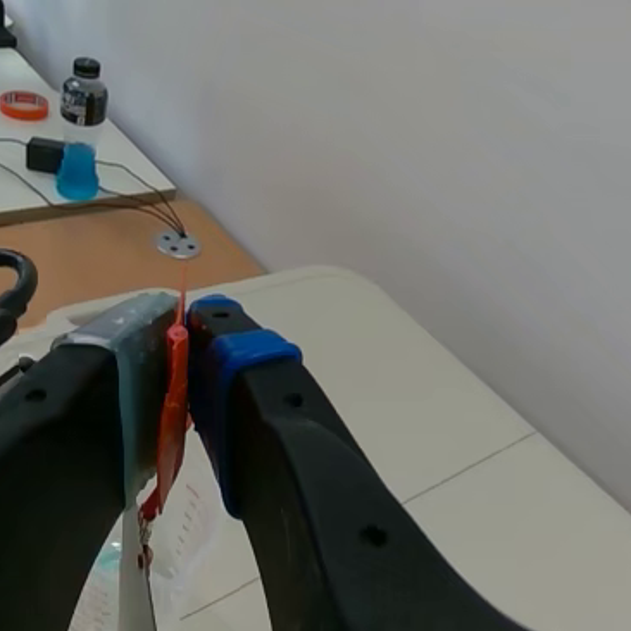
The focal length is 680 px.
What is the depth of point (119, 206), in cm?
116.3
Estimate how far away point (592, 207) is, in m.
0.66
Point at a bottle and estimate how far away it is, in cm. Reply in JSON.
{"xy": [85, 99], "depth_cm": 102.1}
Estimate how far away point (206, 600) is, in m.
0.41
